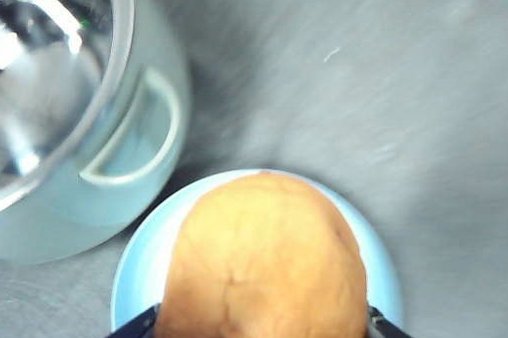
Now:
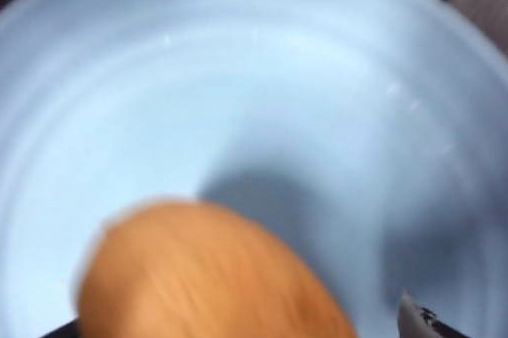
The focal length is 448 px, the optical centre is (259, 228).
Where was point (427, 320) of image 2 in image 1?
on the gripper
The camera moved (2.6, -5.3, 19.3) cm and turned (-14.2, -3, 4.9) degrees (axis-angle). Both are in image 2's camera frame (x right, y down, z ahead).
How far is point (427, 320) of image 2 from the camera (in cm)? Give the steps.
Same point in image 1: it moves with the camera, so can't triangulate
Estimated depth ≈ 11.1 cm
